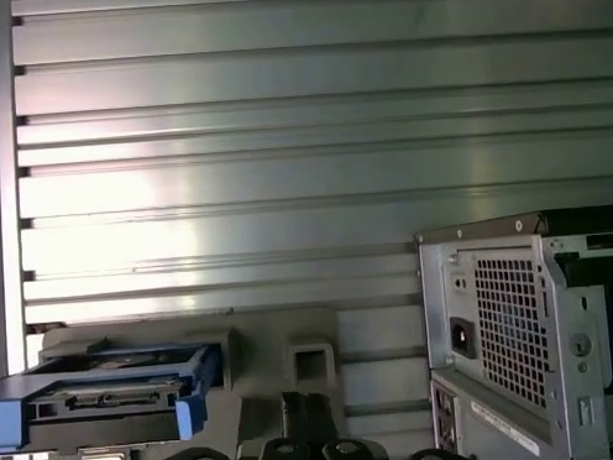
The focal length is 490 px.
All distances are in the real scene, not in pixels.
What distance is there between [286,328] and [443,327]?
11.5 cm

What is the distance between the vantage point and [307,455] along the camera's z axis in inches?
4.29

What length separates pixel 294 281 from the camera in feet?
1.22

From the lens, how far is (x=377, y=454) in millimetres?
113

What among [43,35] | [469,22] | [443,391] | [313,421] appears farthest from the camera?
[469,22]

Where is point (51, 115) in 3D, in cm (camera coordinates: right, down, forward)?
(-19.6, -8.8, 36.1)

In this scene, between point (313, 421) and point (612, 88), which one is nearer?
point (313, 421)

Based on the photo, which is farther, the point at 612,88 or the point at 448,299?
the point at 612,88

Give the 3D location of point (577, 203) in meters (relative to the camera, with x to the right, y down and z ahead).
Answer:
(0.213, -0.021, 0.397)

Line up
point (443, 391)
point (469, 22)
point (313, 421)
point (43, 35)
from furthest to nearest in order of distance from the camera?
point (469, 22)
point (43, 35)
point (443, 391)
point (313, 421)

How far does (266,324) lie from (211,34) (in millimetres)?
228

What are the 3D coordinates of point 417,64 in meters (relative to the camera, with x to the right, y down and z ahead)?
(0.087, -0.130, 0.390)

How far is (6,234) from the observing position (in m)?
0.35

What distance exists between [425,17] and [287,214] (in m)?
0.19

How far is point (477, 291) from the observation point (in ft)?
1.03

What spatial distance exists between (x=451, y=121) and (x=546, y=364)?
8.65 inches

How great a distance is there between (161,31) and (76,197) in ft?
0.47

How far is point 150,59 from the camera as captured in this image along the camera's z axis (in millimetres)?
371

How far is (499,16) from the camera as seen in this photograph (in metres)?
0.40

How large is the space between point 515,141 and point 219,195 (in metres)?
0.24

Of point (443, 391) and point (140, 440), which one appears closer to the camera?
point (140, 440)

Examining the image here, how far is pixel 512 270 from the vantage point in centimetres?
26.8

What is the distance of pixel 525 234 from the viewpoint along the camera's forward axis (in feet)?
0.74
